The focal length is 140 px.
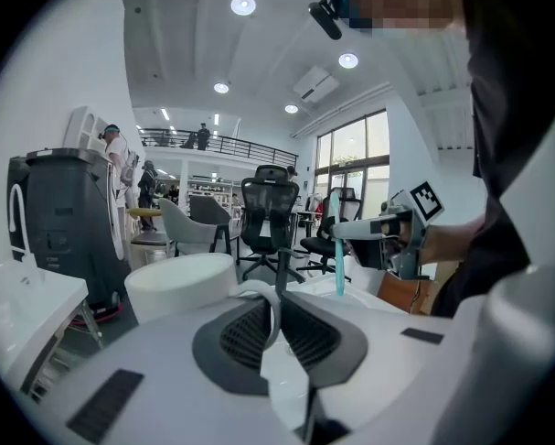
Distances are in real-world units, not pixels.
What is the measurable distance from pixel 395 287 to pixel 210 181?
243.09 inches

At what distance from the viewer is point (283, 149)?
606.4 centimetres

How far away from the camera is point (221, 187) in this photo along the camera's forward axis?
5376 mm

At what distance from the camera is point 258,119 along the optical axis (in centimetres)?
516.6

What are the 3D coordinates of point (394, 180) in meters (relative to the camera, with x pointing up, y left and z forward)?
(1.063, -2.998, 2.862)

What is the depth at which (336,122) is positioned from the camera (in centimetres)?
448.6

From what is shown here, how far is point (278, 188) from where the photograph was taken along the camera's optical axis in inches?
47.22

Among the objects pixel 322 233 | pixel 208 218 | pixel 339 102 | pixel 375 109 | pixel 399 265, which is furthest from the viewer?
pixel 339 102

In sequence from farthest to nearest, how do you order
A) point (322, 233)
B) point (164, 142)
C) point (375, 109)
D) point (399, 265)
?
1. point (164, 142)
2. point (375, 109)
3. point (322, 233)
4. point (399, 265)

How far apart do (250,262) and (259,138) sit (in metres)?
5.750

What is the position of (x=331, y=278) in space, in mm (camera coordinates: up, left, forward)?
(-272, -262, 619)

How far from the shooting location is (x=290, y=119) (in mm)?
5516

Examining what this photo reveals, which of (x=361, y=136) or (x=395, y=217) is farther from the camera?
(x=361, y=136)

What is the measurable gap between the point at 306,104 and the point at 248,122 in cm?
256.6

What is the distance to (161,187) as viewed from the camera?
2.502 meters

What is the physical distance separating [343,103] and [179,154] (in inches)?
246.78

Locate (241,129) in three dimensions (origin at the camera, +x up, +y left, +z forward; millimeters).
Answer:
(4030, 1521, 5207)

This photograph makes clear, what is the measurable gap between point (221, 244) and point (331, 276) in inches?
29.33

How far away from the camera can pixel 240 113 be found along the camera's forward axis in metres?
4.808

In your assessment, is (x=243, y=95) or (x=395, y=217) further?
(x=243, y=95)

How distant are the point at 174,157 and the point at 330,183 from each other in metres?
6.278

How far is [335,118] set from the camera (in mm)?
4454
